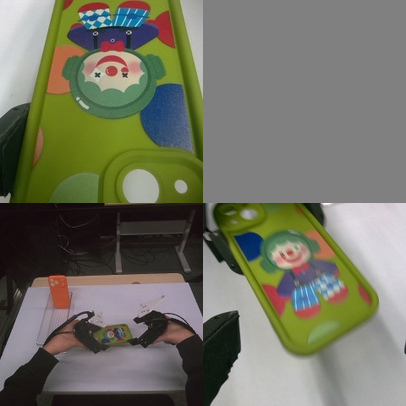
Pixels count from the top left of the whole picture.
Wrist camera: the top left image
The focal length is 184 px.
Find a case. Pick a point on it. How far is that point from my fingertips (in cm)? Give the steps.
Where the fingertips would meet: at (106, 112), depth ≈ 11.2 cm
Case: at (113, 127), depth ≈ 6.7 cm
Forward = object depth - fingertip depth = 6.7 - 11.2 = -4.5 cm
Right of the fingertips ≈ -0.2 cm
Down from the fingertips ≈ 0.3 cm
Total distance = √(forward² + right² + down²) = √((-4.5)² + (-0.2)² + 0.3²) = 4.5 cm
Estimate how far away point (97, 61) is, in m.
0.08
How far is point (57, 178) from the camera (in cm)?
6.3
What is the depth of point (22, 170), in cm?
6.5
